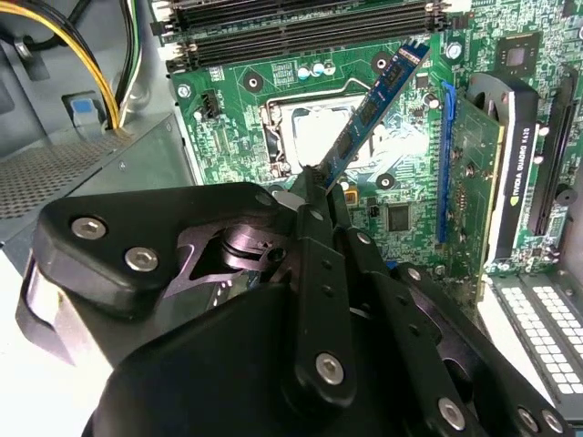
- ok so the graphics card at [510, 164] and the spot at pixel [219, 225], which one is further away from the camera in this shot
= graphics card at [510, 164]
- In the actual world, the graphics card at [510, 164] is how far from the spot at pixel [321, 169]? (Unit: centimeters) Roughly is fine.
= 8
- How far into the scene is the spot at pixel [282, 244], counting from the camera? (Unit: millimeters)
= 119
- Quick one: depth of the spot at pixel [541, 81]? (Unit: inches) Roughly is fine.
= 8
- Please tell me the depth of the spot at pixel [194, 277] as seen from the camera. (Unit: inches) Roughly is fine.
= 4
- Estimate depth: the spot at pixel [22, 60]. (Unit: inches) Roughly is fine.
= 9
